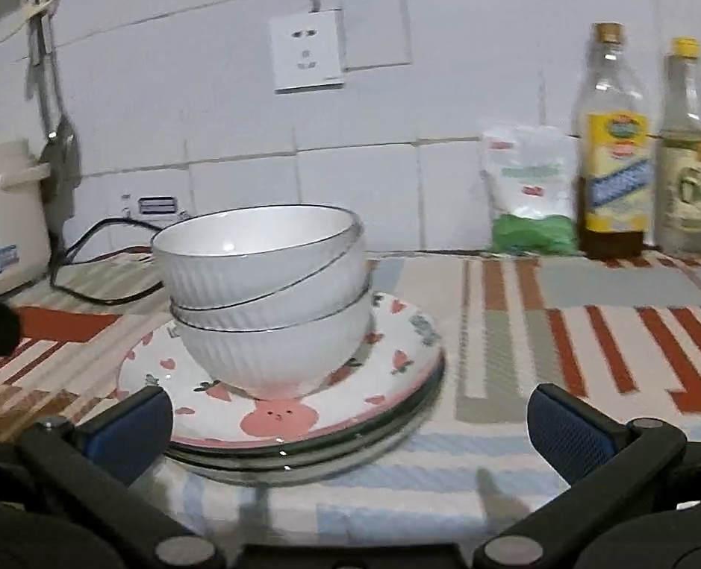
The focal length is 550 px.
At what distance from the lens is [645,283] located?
0.495 meters

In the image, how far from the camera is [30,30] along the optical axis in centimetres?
66.6

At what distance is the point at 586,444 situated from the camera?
0.344 feet

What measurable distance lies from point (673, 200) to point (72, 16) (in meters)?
0.828

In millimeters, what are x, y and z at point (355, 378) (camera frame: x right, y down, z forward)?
(3, 59, 345)

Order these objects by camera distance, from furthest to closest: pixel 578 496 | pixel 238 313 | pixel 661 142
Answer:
pixel 661 142 > pixel 238 313 > pixel 578 496

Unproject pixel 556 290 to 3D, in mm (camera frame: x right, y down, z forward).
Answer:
(196, 7, 506)

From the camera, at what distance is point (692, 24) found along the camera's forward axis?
1.692 ft

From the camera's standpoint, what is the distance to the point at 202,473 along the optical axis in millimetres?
286

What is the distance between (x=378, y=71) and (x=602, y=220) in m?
0.309

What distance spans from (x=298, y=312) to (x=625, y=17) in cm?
53.7

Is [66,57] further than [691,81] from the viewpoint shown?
Yes

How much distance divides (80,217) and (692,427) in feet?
2.671

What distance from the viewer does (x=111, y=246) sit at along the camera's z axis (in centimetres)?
77.6

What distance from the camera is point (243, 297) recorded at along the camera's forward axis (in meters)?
0.274

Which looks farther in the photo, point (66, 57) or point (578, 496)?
point (66, 57)

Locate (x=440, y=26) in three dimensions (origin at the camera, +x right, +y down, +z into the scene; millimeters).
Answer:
(105, -297, 587)

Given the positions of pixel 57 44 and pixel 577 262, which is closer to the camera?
pixel 577 262

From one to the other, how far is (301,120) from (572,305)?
1.279 feet

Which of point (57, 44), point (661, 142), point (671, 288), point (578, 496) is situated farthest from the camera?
point (57, 44)

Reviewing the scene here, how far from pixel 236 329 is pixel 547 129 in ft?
1.549

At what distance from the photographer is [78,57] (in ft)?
2.254

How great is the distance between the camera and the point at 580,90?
0.576m
